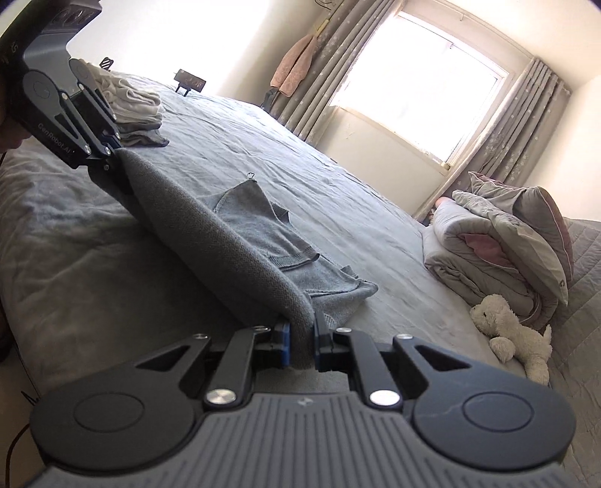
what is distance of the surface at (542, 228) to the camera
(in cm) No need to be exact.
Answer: Its depth is about 68cm.
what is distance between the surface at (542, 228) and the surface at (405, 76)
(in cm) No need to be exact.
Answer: Straight line: 242cm.
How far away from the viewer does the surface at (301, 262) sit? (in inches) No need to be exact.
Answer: Roughly 15in from the viewpoint.
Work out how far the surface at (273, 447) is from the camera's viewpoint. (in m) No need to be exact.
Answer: Maybe 0.04m.
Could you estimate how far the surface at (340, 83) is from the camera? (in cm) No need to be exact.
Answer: The surface at (340, 83) sits about 242cm away.
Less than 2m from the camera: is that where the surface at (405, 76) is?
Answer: nope
